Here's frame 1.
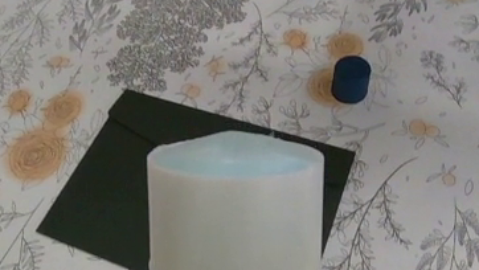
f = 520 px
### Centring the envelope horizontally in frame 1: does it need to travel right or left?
Right

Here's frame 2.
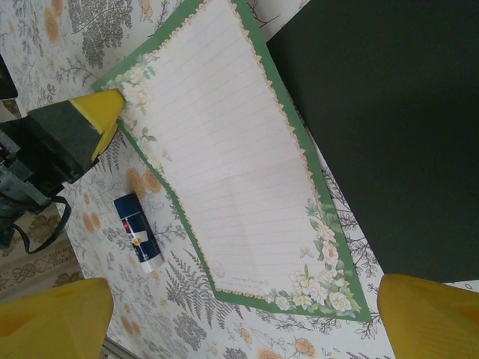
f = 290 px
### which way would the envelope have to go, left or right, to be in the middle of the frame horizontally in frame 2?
Left

